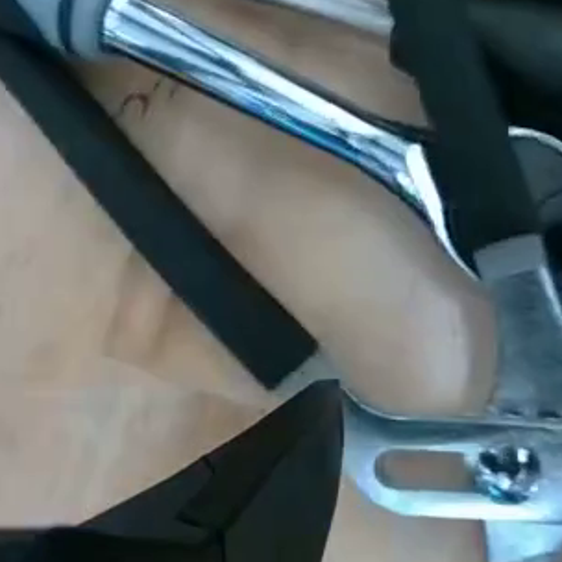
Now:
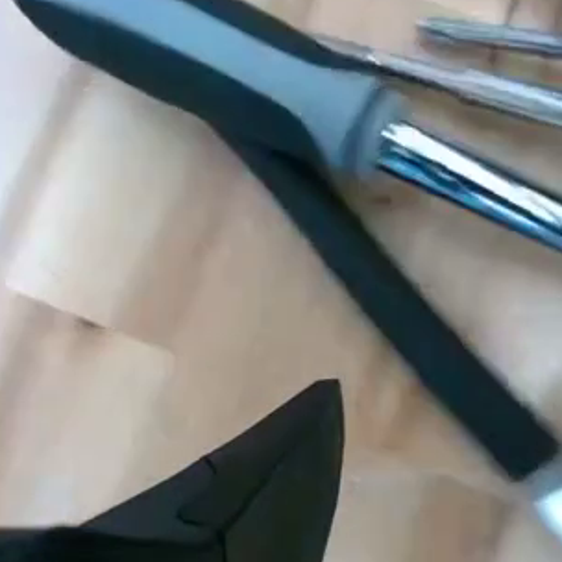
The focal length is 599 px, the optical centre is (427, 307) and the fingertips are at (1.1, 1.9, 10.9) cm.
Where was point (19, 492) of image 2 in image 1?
out of view
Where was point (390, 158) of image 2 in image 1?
[120, 36]
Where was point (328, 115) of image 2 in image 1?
out of view
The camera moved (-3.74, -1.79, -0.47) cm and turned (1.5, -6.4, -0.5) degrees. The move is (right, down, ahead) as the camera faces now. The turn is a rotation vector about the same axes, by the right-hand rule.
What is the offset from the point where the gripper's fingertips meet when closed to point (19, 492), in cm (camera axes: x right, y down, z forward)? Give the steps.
In image 1: out of view, so can't triangulate
Estimated depth ≈ 13.7 cm
Right of the camera ≈ -9.5 cm
Down from the camera ≈ 4.3 cm
Offset = (right, down, depth) - fingertips = (-9.5, 4.3, 13.7) - (1.1, 1.9, 10.9) = (-10.6, 2.4, 2.8) cm
Would closing now pinch that exact spot? no
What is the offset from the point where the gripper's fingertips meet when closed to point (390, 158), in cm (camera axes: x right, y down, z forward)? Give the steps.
In image 1: (120, 36)
Lens distortion: small
With the camera's turn undone = (120, 36) rotated by (-1.5, 6.4, 0.5) degrees = (205, 65)
Parallax in x = 205 - 390 = -185 px
Pixels from centre = 205 - 427 = -222 px
Depth = (focal length × move right - pixels from centre × move ahead) / parallax = (599 × (-3.74) - (-222) × (-0.47)) / (-185) = (-2240.26 - 104.34) / (-185) = -2344.6 / (-185) = 12.7 cm
Right of the camera = (x - centre x) × depth / focal length = (390 - 427) × 12.7 / 599 = -0.8 cm
Down from the camera = (y - centre y) × depth / focal length = (158 - 307) × 12.7 / 599 = -3.2 cm
Offset = (right, down, depth) - fingertips = (-0.8, -3.2, 12.7) - (1.1, 1.9, 10.9) = (-1.9, -5.1, 1.8) cm
Would closing now pinch that exact spot? no
